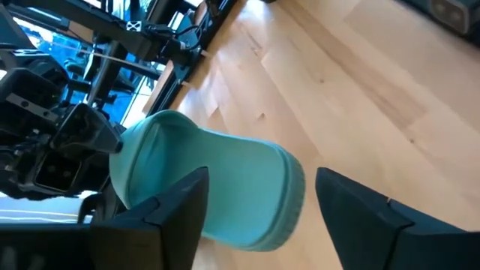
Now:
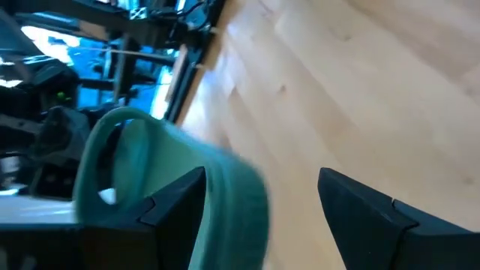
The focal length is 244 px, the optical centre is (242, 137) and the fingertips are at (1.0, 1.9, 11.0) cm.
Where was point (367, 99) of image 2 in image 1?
[334, 135]
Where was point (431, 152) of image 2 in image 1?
[381, 187]
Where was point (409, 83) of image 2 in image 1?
[368, 126]
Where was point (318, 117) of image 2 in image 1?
[291, 145]
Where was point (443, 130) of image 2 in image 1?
[392, 169]
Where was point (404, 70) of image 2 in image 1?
[365, 115]
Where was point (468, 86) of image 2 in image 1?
[412, 136]
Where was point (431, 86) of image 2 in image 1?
[385, 131]
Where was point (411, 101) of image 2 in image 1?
[368, 142]
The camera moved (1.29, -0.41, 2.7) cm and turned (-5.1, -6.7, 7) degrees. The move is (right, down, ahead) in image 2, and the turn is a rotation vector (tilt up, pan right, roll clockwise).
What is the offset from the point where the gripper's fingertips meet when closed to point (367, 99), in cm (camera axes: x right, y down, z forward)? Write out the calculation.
Same point in image 1: (334, 135)
Lens distortion: small
Corrected for the turn = (334, 135) rotated by (5.1, 6.7, -7) degrees = (367, 99)
Disparity in x = 367 − 367 = 0 px, too small to triangulate
Depth ≈ 27.9 cm
Right of the camera ≈ 14.5 cm
Down from the camera ≈ -4.4 cm
Offset = (right, down, depth) − fingertips = (14.5, -4.4, 27.9) − (1.0, 1.9, 11.0) = (13.5, -6.3, 16.9) cm
If I closed now, would that point be between the fingertips? no
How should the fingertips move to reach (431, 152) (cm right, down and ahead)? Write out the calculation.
Same point in image 1: (381, 187)
Lens distortion: small
Corrected for the turn = (381, 187) rotated by (5.1, 6.7, -7) degrees = (424, 148)
Disparity in x = 424 − 431 = -7 px, too small to triangulate
Depth ≈ 22.6 cm
Right of the camera ≈ 17.8 cm
Down from the camera ≈ 1.4 cm
Offset = (right, down, depth) − fingertips = (17.8, 1.4, 22.6) − (1.0, 1.9, 11.0) = (16.8, -0.5, 11.6) cm
If I closed now, would that point be between the fingertips? no
